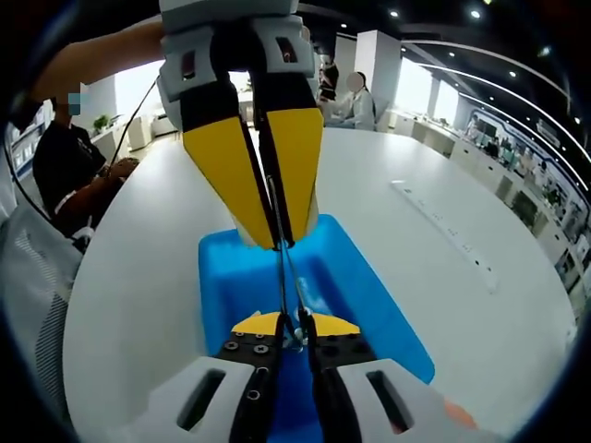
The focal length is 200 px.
Operator: Work out how far the spot at <158, 236> is from the camera's viewpoint. Answer in cm.
Robot: It's roughly 21.2 centimeters from the lens.
Operator: Which sits closer to the camera, the spot at <240, 136> or the spot at <175, 271>, in this frame?
Robot: the spot at <240, 136>
Operator: Work out whether the spot at <460, 284> or the spot at <301, 122> is the more distant one.
Robot: That's the spot at <460, 284>.
